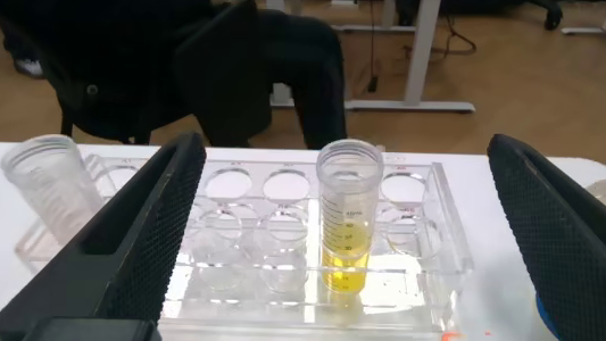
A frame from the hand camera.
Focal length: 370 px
What's the camera depth reading for the spot at (x=409, y=43)? (in meters) Just the number.

2.22

Depth-wise, how much farther is the spot at (x=537, y=13) than the spot at (x=31, y=110)? (in meters) Just the number.

0.78

Estimate how far from the lens the spot at (x=577, y=57) is. (in meters) Just the number.

2.03

Where along the depth axis is the spot at (x=400, y=34), counting from the camera? (in meters) Just the number.

2.31

How far back from the lens is the spot at (x=500, y=14)? (in meters) Just the number.

2.54

Work out how far the spot at (x=337, y=209) is from the camera's viewpoint. (in meters) Just the number.

0.17

Estimate how far the spot at (x=500, y=14) lies from the spot at (x=409, y=43) in the physical scene. (in meters) Just the number.

0.89

